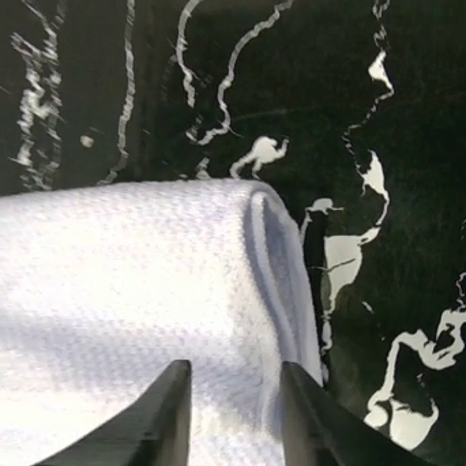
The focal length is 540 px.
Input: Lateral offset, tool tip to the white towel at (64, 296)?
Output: 6.9 centimeters left.
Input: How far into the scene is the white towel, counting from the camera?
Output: About 21.5 centimeters.
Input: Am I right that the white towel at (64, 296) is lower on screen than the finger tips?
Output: No.
